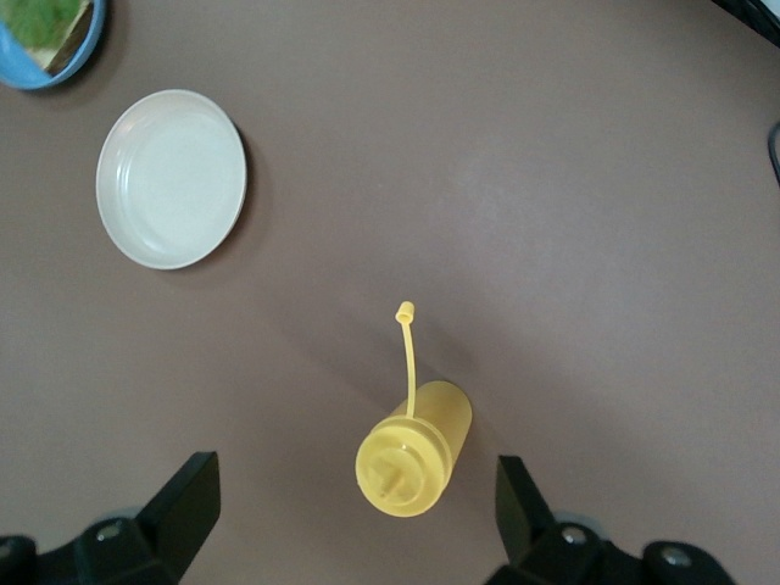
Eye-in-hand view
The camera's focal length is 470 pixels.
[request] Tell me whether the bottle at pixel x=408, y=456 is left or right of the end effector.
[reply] right
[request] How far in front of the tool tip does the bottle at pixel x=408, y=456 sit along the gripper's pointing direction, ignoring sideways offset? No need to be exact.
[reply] approx. 5 in
